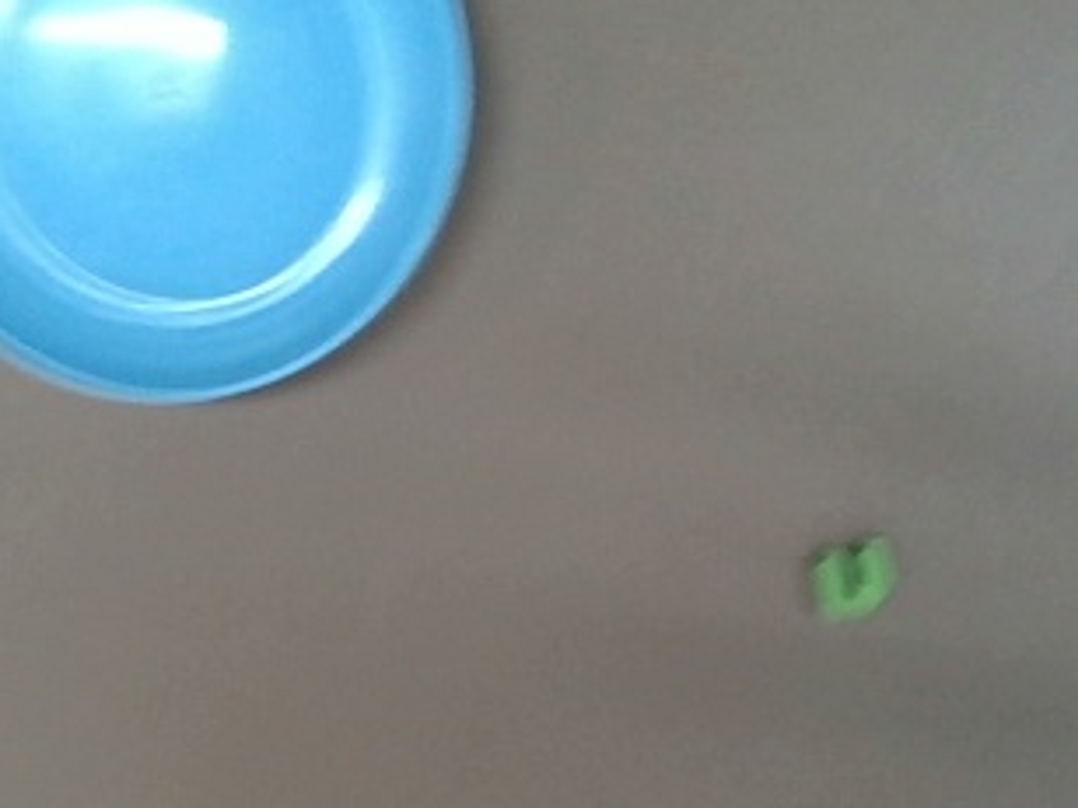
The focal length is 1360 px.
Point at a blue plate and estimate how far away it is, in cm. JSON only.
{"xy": [155, 47], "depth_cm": 44.5}
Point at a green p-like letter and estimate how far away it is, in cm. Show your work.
Pixel: (848, 578)
Opposite edges: (813, 590), (894, 570)
Apparent span = √((894 - 813)² + (590 - 570)²) = 83 px
Physical span ≈ 3.0 cm
Distance from the camera = focal length × physical span / apparent span = 1360 × 3.0 / 83 = 49.2 cm
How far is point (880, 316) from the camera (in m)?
0.467
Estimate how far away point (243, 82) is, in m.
0.447
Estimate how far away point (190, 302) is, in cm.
46.5
